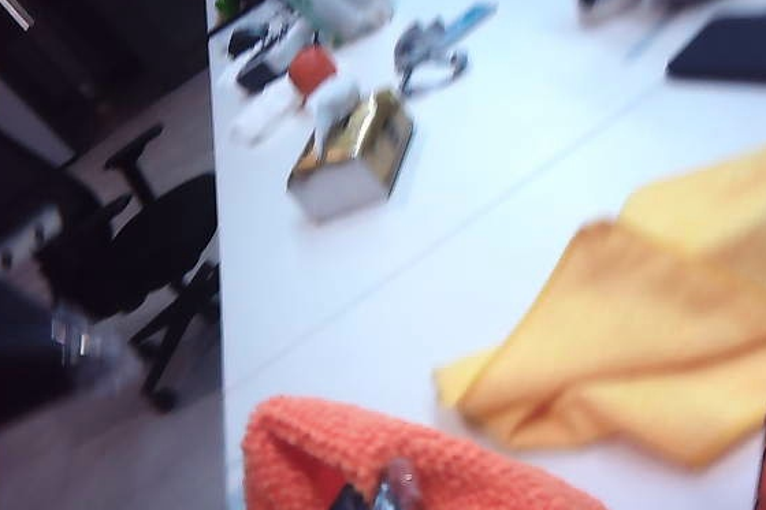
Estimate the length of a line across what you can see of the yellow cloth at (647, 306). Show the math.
Real span ≈ 12.7 cm
Opposite edges: (591, 226), (738, 437)
Span in pixels = sqrt((738 - 591)^2 + (437 - 226)^2) = 257 px
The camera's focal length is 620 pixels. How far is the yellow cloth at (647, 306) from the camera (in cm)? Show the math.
Depth = focal length * real span / span in pixels = 620 * 12.7 / 257 = 30.6 cm
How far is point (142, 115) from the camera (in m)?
5.488
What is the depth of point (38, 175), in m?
1.879
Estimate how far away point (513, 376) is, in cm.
32.9
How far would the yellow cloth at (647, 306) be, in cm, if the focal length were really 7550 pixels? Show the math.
Depth = focal length * real span / span in pixels = 7550 * 12.7 / 257 = 373.1 cm
